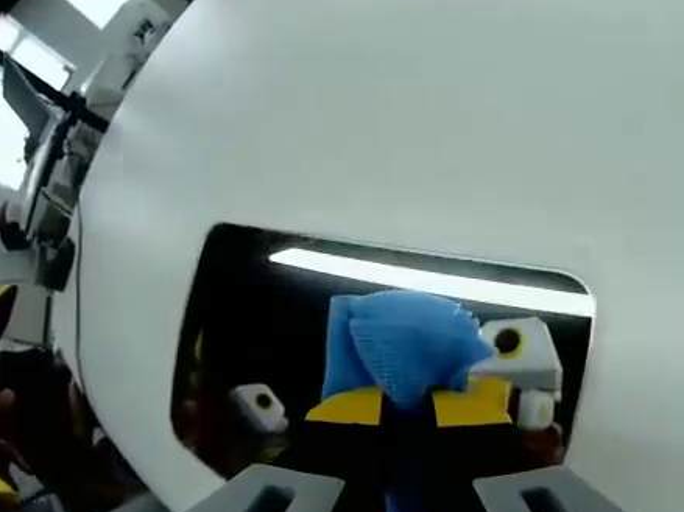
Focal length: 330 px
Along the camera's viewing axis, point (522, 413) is 0.103 metres out.
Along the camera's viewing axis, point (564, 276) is 0.110 metres out.
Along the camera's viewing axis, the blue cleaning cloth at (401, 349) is 0.104 metres out.
